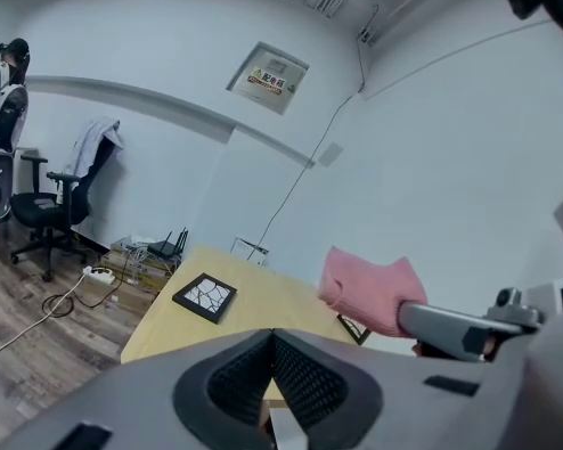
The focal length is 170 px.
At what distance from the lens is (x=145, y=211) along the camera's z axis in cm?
115.0

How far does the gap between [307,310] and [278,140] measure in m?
1.112

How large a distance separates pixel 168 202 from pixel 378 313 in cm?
145.9

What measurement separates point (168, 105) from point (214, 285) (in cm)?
148.1

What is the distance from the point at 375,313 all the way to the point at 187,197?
138.9cm

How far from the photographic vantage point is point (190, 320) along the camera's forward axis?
0.278 metres

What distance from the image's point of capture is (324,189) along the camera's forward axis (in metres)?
1.177

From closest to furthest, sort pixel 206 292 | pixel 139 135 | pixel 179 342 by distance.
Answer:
pixel 179 342 → pixel 206 292 → pixel 139 135

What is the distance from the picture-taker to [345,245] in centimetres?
76.4

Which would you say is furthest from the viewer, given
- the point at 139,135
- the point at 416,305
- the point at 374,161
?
the point at 139,135

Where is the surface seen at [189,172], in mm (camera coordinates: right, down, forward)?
(-695, -415, 1199)

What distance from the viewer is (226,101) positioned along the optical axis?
1063mm

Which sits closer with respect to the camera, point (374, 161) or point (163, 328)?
point (163, 328)

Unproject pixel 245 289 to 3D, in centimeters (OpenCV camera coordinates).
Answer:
(-11.0, 20.1, 50.1)

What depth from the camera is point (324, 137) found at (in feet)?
4.069

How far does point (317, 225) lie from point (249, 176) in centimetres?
60.5

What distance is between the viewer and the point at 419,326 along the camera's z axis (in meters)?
0.099

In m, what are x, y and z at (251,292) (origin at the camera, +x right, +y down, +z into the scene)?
(-0.093, 0.210, 0.504)

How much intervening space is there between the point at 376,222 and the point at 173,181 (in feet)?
4.463

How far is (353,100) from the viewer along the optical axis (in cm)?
120.8

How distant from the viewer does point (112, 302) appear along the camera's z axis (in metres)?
0.775

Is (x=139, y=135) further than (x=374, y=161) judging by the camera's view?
Yes

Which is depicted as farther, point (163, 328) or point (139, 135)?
point (139, 135)
